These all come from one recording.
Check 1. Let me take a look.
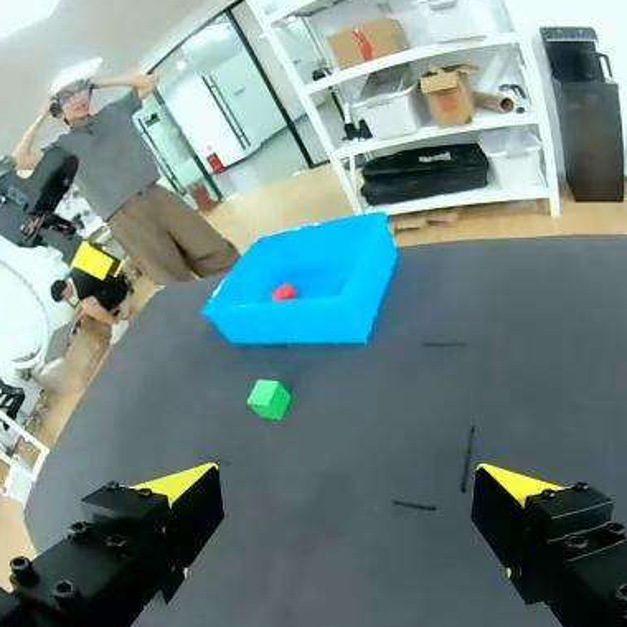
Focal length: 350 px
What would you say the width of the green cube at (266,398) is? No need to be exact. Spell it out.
five centimetres
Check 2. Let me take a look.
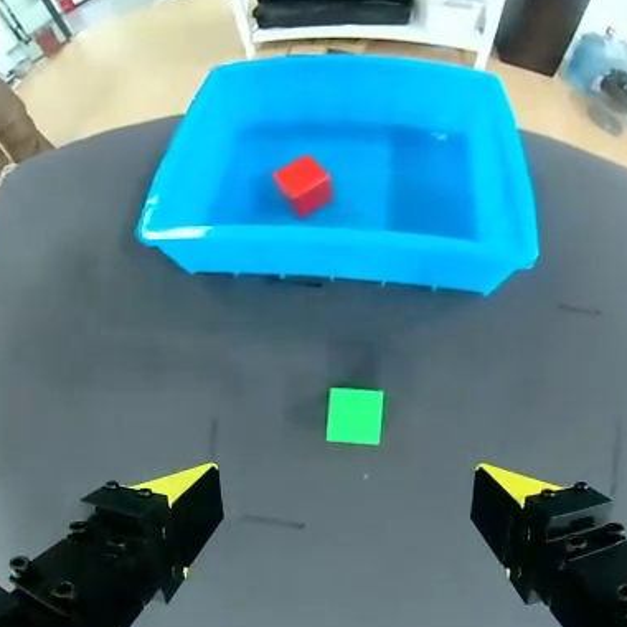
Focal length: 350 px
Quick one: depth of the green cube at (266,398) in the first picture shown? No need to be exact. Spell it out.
thirty-five centimetres
